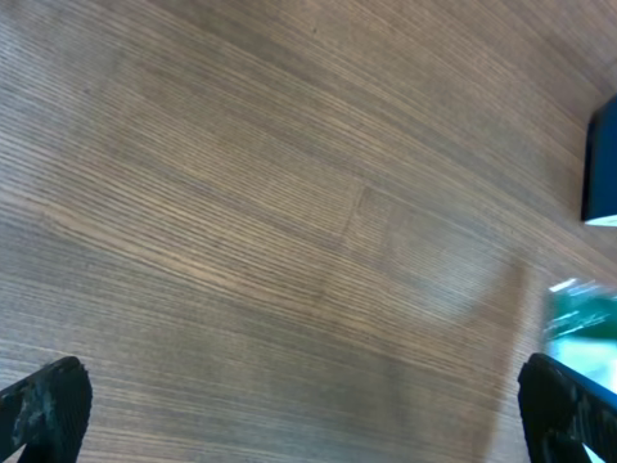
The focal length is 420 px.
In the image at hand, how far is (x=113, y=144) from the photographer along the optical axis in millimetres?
222

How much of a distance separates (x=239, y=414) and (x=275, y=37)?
23.2cm

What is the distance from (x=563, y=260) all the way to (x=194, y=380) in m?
0.323

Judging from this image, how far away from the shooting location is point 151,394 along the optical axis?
233 mm

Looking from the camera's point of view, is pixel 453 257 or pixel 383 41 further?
pixel 453 257

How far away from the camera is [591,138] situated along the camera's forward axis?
1.196ft

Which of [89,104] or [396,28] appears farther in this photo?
[396,28]

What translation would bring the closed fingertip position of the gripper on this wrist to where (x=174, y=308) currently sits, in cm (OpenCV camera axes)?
(-7.5, 1.0, 14.2)

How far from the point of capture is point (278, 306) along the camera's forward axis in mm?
262

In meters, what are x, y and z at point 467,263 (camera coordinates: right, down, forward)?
(0.123, 0.024, 0.322)

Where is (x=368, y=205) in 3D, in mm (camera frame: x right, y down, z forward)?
(41, -18, 285)

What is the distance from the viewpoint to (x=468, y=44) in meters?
0.317

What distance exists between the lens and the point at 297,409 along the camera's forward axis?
269 millimetres

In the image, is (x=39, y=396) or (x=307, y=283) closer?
(x=39, y=396)

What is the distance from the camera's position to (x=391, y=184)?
11.52 inches

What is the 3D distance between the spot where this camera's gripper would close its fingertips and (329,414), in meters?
0.204

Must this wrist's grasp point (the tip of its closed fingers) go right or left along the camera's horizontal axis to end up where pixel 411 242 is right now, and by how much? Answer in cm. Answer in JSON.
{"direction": "right", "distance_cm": 7.5}

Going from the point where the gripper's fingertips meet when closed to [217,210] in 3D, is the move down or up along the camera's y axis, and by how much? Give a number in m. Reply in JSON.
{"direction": "up", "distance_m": 0.046}

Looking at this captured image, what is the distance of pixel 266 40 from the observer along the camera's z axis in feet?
0.835

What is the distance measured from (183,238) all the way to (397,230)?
0.146 m

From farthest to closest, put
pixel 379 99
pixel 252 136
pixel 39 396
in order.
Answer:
pixel 379 99, pixel 252 136, pixel 39 396

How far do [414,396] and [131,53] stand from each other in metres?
0.290

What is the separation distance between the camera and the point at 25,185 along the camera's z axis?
0.207 m

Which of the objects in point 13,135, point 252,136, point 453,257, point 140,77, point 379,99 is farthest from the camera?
point 453,257

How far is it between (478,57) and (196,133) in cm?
22.7

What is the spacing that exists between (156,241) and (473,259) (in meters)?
0.233

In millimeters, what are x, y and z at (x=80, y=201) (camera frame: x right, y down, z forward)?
(-119, -16, 217)
